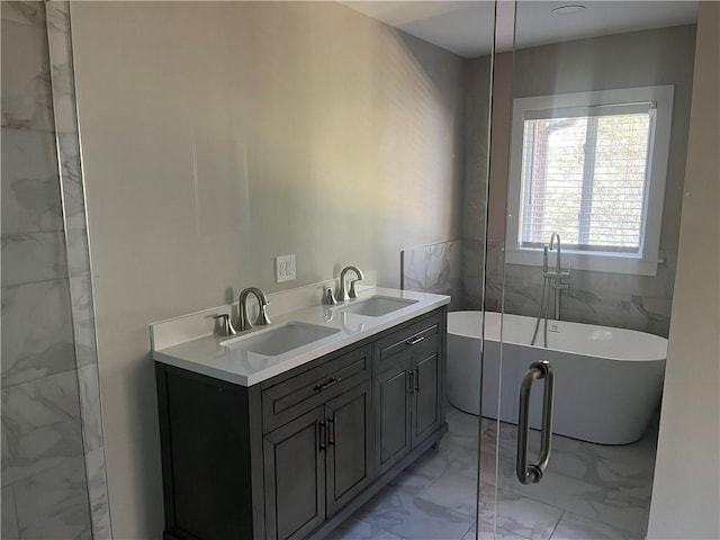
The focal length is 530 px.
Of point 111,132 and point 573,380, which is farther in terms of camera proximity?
point 573,380

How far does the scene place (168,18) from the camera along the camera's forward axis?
6.20ft

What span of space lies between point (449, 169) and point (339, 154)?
87cm

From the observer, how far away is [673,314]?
1.35 m

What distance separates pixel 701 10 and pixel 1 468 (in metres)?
2.31

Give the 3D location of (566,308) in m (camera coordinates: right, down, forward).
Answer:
(0.96, 0.18, 2.46)

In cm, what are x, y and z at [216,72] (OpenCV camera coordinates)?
(-57, -79, 209)

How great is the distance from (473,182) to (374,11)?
3.76 ft

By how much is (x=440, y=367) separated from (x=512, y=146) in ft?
4.01

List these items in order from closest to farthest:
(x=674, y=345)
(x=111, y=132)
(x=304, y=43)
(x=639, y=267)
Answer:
(x=674, y=345)
(x=111, y=132)
(x=639, y=267)
(x=304, y=43)

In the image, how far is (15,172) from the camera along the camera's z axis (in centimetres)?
156

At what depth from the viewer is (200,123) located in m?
2.05

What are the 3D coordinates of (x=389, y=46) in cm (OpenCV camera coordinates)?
(17, -130, 305)

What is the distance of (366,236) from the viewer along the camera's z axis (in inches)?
120

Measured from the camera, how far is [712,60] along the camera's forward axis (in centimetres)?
126

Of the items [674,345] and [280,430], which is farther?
[280,430]

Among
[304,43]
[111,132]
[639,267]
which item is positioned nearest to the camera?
[111,132]

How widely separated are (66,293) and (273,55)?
1.35 m

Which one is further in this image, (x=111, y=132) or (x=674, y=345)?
(x=111, y=132)

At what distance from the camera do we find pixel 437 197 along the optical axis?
3.37 meters

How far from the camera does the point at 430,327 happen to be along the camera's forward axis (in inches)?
109

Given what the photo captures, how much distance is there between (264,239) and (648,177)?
1.63 meters

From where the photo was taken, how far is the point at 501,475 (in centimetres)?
209
